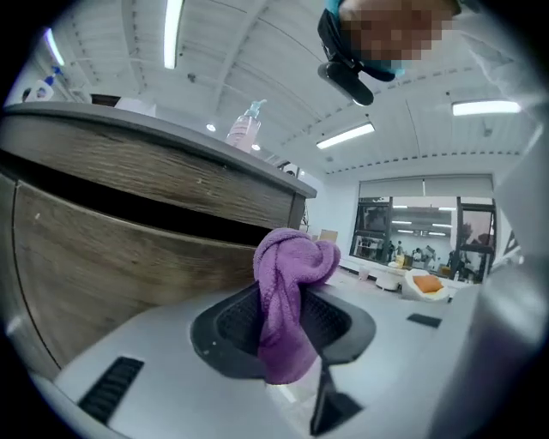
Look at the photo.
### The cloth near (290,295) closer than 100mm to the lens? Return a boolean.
True

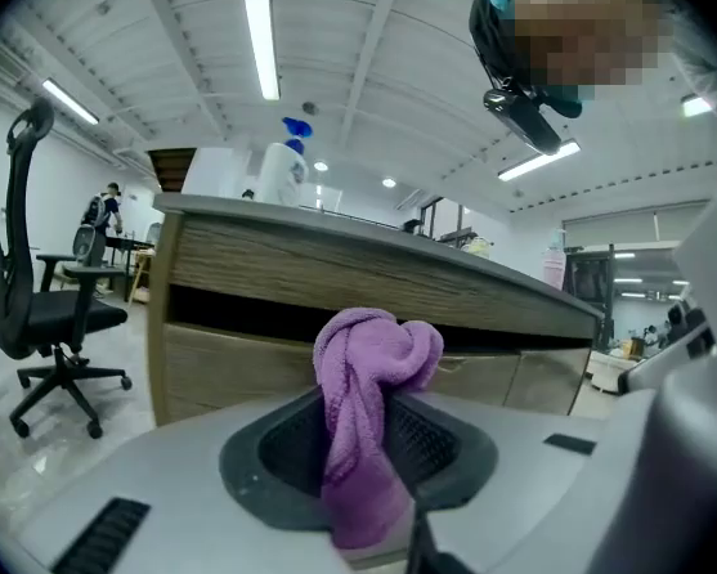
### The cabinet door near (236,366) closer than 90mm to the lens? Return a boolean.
False

